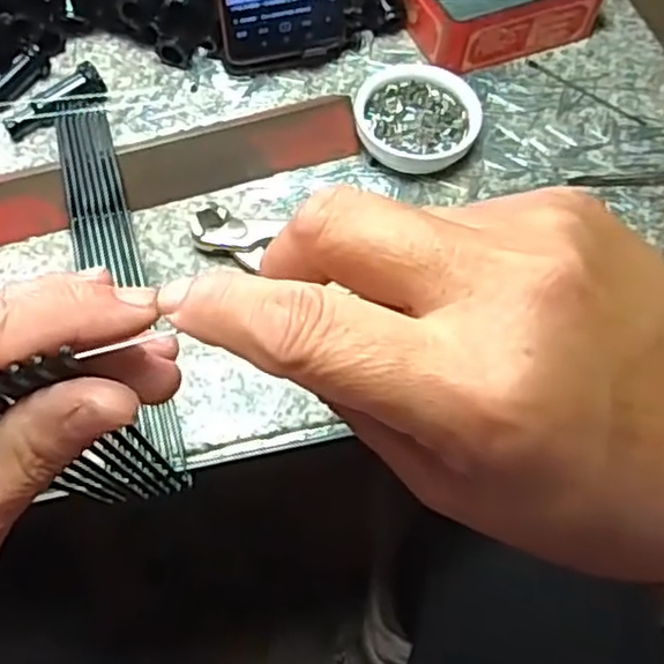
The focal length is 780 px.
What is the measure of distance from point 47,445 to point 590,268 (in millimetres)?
122

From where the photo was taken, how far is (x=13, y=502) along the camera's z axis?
18.3 cm

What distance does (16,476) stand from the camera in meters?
0.179

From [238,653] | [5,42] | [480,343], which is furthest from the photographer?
[238,653]

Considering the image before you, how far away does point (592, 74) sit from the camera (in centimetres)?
51.7

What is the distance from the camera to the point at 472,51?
491mm

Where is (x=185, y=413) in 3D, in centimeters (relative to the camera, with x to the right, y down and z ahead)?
(-7.3, 3.9, 39.3)

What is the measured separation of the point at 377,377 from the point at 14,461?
8.7 cm

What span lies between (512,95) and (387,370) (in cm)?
40.5

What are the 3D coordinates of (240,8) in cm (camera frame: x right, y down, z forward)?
(-5.5, -19.8, 45.4)

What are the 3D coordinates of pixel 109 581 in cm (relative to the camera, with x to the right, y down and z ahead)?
(-17.1, 18.6, 61.9)

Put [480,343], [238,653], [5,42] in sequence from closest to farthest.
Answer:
[480,343]
[5,42]
[238,653]

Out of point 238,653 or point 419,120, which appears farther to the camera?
point 238,653

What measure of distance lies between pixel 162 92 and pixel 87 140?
88 mm

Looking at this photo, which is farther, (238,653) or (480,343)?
(238,653)

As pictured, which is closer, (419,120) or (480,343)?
(480,343)

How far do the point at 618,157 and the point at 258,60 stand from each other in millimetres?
230

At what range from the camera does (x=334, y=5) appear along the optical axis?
468 millimetres

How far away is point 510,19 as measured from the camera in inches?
19.14

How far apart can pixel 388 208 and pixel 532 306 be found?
34 millimetres

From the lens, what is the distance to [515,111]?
49.7 cm

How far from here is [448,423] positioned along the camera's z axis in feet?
0.483

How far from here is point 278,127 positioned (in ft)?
1.513
